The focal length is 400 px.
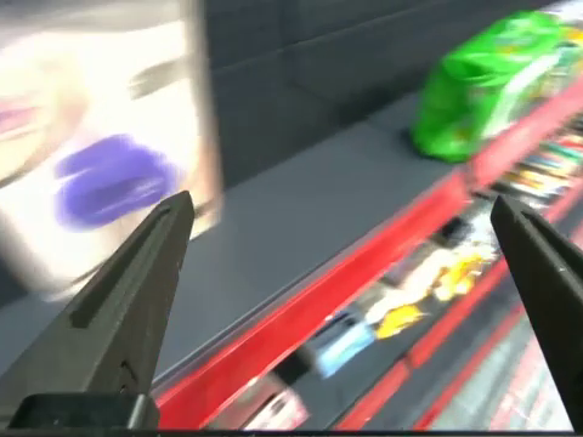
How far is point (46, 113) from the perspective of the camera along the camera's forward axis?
246 millimetres

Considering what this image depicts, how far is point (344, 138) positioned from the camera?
478 millimetres

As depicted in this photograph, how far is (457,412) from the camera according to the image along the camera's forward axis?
1071mm

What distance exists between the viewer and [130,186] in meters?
0.29

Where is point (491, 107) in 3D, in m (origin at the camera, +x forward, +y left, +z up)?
(0.380, -0.195, 0.108)

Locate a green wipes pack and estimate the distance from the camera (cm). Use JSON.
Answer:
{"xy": [492, 79], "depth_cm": 36.0}

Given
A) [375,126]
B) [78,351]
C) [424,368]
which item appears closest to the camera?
[78,351]

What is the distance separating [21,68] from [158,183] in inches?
4.19

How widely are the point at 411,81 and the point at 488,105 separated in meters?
0.23

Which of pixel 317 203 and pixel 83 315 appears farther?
pixel 317 203

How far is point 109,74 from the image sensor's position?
0.25 meters

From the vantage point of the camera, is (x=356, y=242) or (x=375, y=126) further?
(x=375, y=126)

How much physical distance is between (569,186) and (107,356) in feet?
3.90

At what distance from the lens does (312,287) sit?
324 mm

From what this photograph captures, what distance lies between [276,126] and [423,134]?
0.598ft

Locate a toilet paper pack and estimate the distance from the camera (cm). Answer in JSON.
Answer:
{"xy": [72, 158], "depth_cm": 26.5}

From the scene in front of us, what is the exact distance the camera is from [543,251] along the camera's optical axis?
102 millimetres

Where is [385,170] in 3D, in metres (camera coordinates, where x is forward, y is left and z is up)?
(0.425, -0.101, 0.051)

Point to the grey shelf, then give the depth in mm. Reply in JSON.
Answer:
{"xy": [290, 248], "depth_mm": 346}

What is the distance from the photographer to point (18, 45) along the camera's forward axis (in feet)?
0.75
